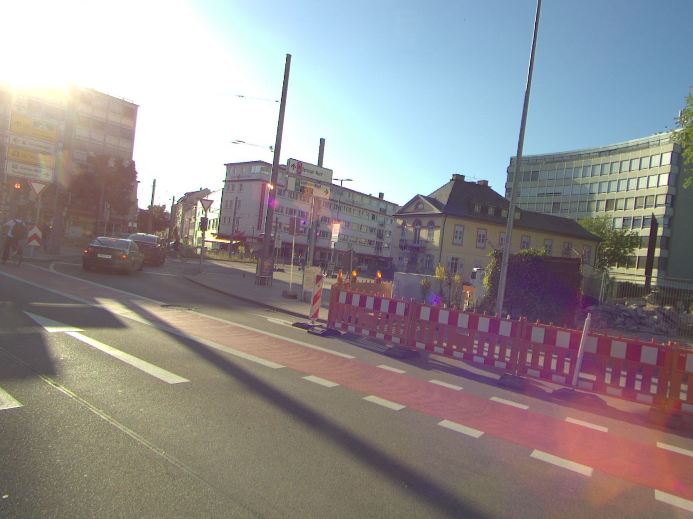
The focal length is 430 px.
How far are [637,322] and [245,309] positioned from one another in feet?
47.2

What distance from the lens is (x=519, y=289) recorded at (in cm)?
1296

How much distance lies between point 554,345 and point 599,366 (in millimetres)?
3260

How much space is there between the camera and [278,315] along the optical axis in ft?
40.5

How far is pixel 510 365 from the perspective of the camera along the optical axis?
290 inches

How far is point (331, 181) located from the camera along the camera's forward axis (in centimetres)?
1552

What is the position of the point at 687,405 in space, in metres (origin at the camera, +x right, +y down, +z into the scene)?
(4.95, 2.03, 5.94)

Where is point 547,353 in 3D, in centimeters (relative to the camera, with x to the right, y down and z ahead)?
(491, 220, 1018)

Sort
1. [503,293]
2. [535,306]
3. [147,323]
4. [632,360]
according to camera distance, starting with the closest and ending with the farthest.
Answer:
[632,360], [147,323], [503,293], [535,306]

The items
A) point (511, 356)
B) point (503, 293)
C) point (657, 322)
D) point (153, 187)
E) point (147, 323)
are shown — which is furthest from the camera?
point (153, 187)

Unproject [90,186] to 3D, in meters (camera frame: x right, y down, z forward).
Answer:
(-31.88, -8.80, 55.14)

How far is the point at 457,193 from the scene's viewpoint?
59.5 m

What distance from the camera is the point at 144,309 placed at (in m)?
10.1

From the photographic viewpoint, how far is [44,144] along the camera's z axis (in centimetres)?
2139

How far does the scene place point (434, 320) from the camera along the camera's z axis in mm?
8323

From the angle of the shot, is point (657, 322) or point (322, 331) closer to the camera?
point (322, 331)

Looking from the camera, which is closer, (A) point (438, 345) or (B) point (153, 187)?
(A) point (438, 345)

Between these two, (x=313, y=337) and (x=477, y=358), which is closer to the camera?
(x=477, y=358)

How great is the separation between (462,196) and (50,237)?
48623mm

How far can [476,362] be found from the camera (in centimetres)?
772

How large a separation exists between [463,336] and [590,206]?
7931 cm

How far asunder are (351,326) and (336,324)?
1579mm

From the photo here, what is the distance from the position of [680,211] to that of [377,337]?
77.2 m
